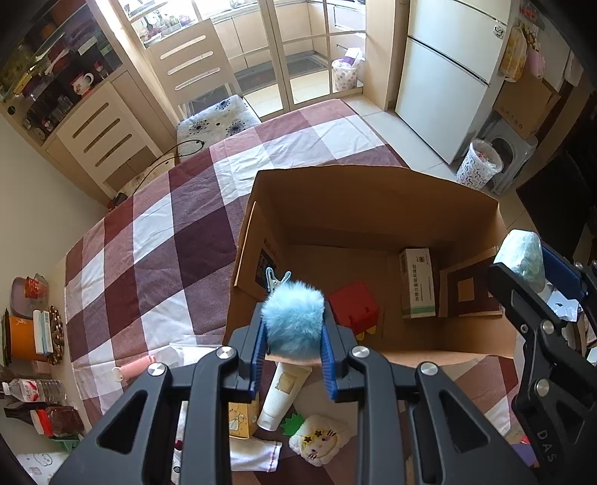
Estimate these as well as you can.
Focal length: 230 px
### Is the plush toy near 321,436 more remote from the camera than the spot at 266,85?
no

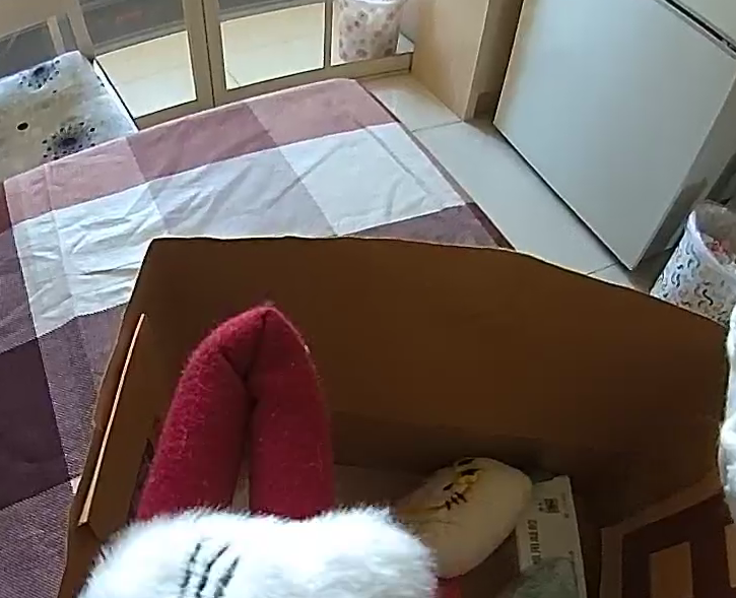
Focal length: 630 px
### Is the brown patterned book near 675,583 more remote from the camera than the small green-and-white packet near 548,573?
no

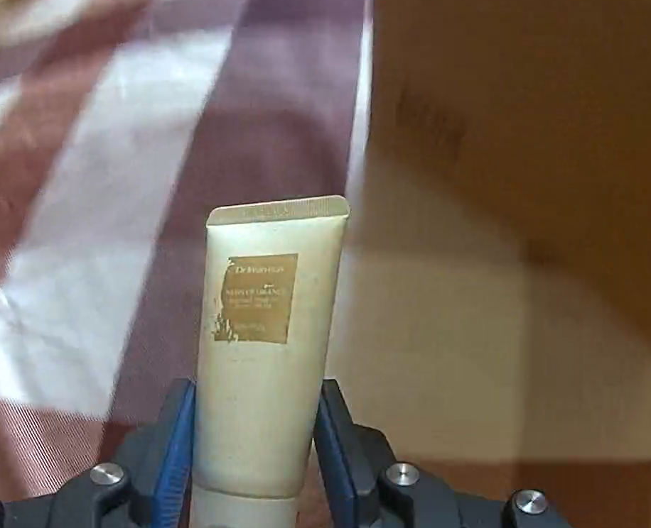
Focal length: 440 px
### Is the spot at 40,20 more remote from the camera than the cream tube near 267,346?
yes

